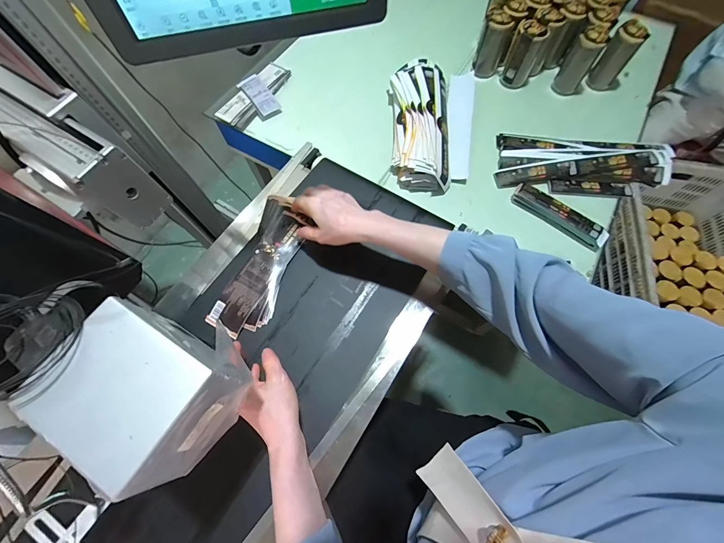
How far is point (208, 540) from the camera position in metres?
0.399

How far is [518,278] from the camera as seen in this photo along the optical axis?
0.372 meters

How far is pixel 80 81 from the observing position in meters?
0.417

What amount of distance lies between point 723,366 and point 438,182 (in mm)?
529

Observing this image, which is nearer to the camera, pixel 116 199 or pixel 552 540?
pixel 552 540

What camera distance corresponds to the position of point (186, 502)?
1.328ft

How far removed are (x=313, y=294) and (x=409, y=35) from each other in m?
1.014

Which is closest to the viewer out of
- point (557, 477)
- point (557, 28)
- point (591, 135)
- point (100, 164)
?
point (557, 477)

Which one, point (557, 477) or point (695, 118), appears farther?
point (695, 118)

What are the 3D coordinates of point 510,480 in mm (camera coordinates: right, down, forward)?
(152, 214, 314)

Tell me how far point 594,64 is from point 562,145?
0.934 feet

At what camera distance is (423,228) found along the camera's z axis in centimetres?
43.5

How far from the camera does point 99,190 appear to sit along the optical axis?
40.6 centimetres

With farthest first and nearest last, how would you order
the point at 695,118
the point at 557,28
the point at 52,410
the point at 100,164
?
the point at 695,118
the point at 557,28
the point at 100,164
the point at 52,410

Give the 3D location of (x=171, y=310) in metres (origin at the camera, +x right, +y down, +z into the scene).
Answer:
(-0.311, 0.063, 0.503)

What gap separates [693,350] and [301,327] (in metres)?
0.440

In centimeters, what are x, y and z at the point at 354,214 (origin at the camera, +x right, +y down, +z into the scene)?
(-1.1, -8.2, 44.7)

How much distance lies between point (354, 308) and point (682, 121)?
137.2 cm

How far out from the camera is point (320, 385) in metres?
0.467

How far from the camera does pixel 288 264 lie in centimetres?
53.1

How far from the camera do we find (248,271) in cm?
52.1

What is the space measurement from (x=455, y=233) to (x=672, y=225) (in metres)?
1.278

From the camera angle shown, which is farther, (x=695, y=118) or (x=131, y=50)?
(x=695, y=118)
